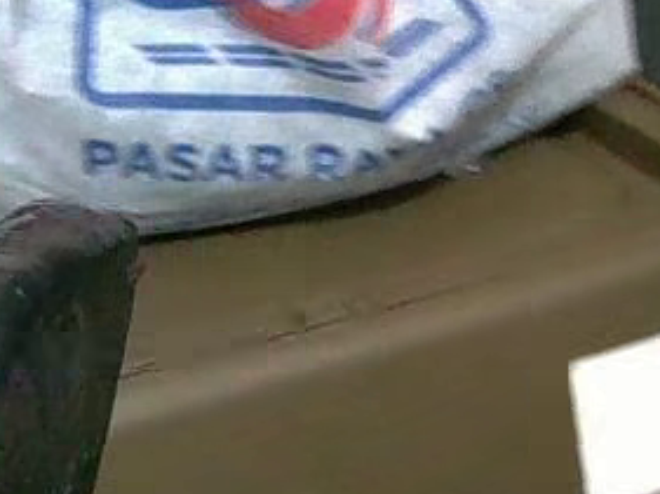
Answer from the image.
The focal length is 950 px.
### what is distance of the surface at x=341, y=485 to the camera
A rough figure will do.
27 cm

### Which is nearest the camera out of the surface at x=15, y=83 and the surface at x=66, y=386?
the surface at x=66, y=386

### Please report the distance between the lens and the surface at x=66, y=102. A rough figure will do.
32 cm

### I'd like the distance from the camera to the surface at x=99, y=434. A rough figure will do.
10 cm

